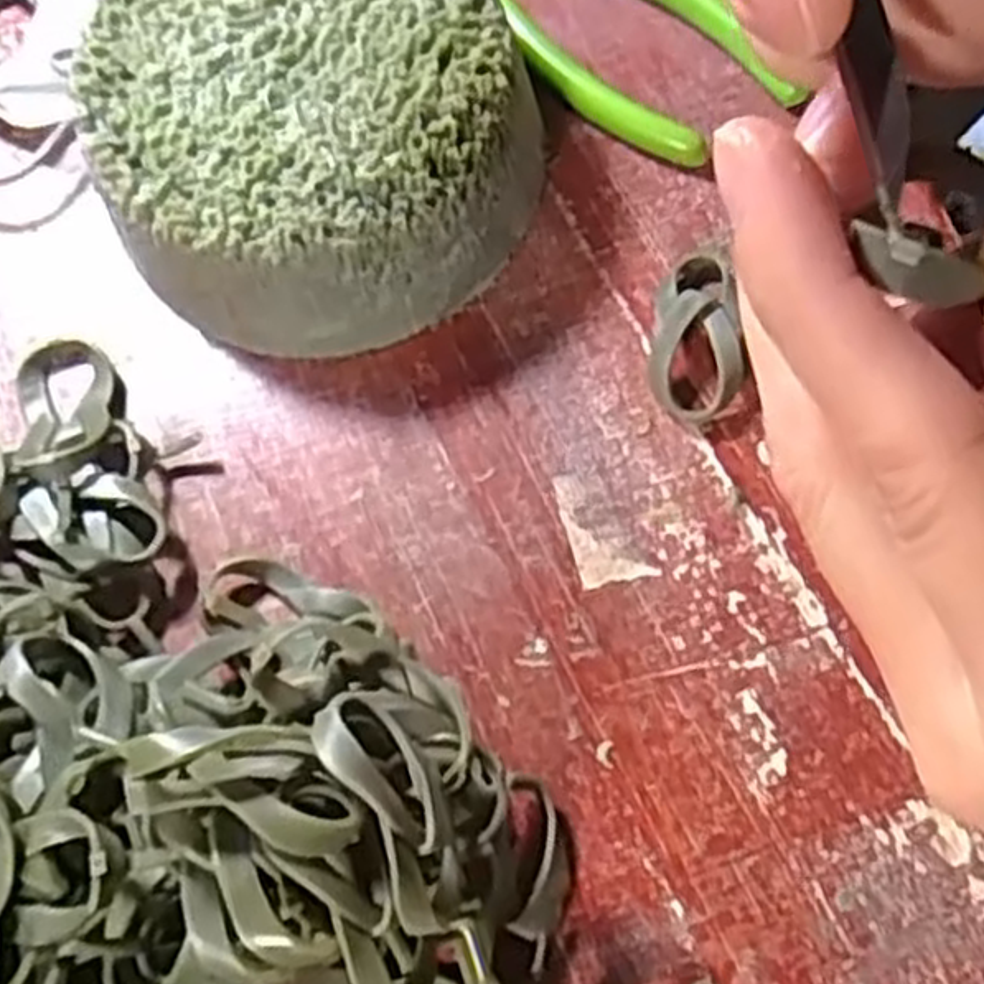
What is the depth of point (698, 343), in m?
0.28
